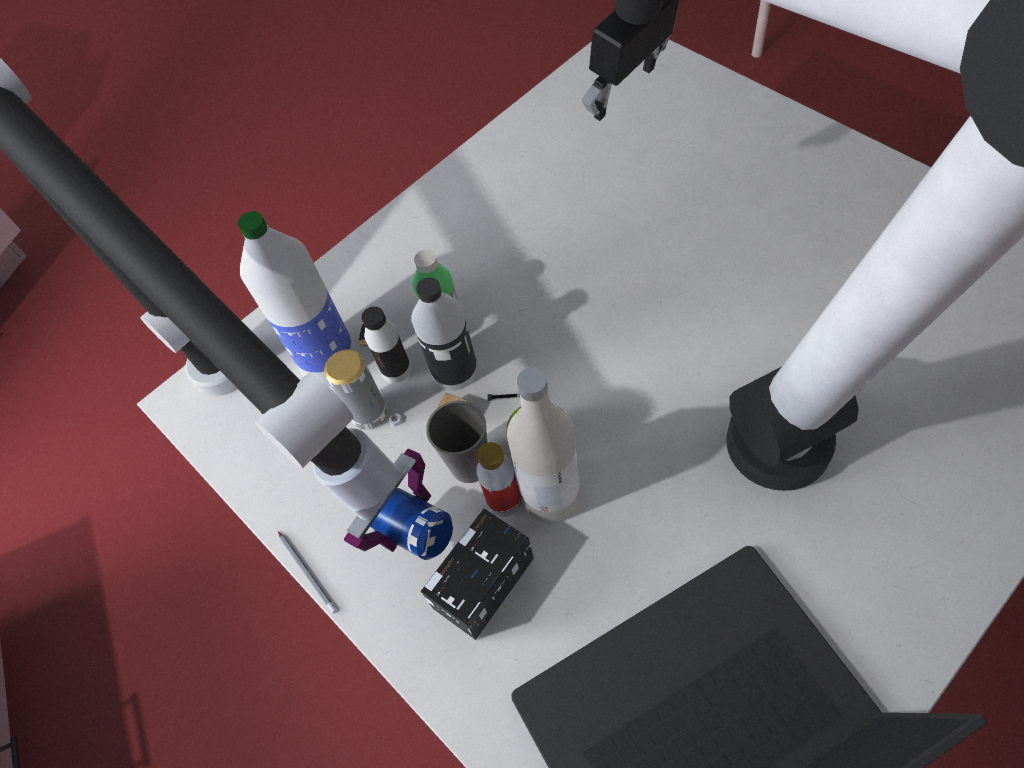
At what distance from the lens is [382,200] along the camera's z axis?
2210 millimetres

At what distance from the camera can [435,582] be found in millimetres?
954

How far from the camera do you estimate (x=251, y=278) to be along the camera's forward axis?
3.281ft

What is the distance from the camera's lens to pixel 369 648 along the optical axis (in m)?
1.002

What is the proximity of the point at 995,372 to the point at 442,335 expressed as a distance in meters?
0.740

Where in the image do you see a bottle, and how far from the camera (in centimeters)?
(543, 452), 88.9 centimeters

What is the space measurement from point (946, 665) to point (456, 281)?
826 millimetres

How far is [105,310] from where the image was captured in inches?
83.40

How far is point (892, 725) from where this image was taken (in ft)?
2.703

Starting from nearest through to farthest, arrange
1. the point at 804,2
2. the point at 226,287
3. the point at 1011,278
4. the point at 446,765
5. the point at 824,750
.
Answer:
the point at 804,2 < the point at 824,750 < the point at 1011,278 < the point at 446,765 < the point at 226,287

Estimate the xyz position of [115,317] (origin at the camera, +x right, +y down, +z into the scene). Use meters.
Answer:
(-1.017, -0.171, 2.103)

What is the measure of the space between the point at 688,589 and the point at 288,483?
1.806 feet

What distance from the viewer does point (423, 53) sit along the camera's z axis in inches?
98.49

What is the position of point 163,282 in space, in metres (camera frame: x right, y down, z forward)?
(-0.343, -0.100, 0.805)

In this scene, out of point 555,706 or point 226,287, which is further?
point 226,287

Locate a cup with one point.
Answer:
(458,435)

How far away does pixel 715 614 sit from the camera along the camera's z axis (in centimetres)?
96.7

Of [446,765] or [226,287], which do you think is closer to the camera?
[446,765]

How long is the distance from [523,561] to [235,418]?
1.596 feet
